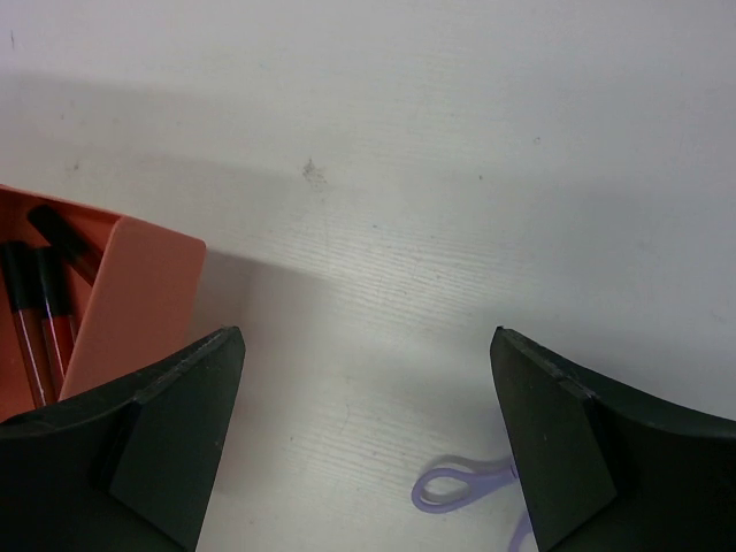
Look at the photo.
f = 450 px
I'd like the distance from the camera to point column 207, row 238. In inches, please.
~12.2 in
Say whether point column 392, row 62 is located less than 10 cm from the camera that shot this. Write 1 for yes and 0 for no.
0
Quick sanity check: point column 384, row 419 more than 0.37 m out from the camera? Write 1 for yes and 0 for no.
0
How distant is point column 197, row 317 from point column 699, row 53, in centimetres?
~34.5 cm
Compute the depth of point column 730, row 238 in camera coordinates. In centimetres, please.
~24.0 cm
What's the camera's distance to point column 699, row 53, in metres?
~0.255 m
